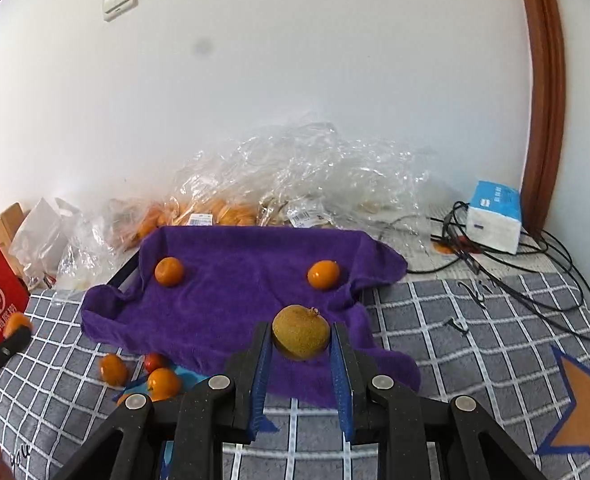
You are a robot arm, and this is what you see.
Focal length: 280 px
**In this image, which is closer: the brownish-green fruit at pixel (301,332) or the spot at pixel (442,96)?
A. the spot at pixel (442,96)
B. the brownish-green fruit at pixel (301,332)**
B

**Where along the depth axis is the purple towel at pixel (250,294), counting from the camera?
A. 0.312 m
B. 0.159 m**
A

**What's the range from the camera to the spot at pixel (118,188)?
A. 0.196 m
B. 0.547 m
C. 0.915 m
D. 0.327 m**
B

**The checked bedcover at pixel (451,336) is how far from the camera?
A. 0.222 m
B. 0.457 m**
A

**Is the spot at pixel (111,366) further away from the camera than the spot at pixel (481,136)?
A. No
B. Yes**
A

